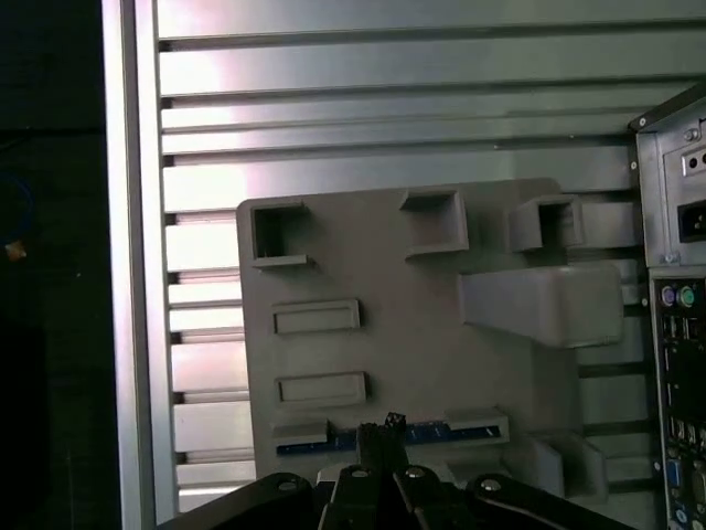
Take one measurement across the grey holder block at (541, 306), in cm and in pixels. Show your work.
Real size: about 2.7 cm
Opposite edges: (539, 267), (543, 343)
Apparent size = sqrt((543 - 539)^2 + (343 - 267)^2) = 76 px
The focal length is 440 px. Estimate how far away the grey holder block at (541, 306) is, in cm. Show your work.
Depth = focal length * real size / apparent size = 440 * 2.7 / 76 = 15.6 cm
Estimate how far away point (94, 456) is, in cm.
108.4
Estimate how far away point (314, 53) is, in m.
0.298
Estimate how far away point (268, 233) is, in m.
0.274
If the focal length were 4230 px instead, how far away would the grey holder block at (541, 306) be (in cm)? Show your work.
Depth = focal length * real size / apparent size = 4230 * 2.7 / 76 = 150.3 cm
